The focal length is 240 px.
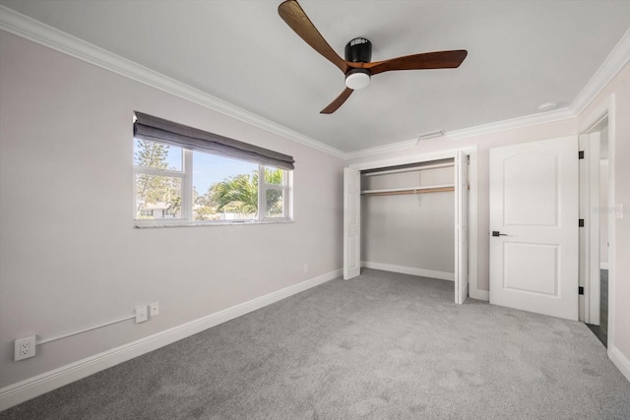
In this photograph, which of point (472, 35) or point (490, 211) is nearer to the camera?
point (472, 35)

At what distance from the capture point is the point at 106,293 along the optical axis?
1834 millimetres

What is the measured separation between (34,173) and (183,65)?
1.29 metres

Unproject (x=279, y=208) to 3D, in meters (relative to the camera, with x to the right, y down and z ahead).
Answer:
(-0.53, -0.03, 3.49)

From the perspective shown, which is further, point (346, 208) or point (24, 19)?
point (346, 208)

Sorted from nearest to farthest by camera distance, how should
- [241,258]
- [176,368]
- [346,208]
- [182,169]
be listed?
[176,368] < [182,169] < [241,258] < [346,208]

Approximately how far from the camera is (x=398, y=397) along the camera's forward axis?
1518 millimetres

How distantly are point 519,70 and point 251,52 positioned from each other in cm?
224

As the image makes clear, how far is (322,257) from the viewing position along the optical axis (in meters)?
4.09

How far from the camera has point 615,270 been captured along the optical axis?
6.11ft

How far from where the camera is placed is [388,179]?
4.88 metres

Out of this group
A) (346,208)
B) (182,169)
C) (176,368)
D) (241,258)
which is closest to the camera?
(176,368)

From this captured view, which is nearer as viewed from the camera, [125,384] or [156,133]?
[125,384]

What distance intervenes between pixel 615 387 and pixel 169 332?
11.2 ft

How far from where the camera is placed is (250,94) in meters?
2.44

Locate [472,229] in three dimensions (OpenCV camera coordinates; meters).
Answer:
(2.22, 0.28, 3.34)

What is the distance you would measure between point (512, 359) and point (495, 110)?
2.61 meters

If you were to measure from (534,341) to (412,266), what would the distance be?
2.42 meters

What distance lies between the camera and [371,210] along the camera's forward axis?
511 cm

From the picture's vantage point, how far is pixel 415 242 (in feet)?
14.8

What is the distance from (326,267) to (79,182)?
335 centimetres

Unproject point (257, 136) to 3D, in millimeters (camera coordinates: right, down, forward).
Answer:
(-742, -951, 3039)

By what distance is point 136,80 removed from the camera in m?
2.01
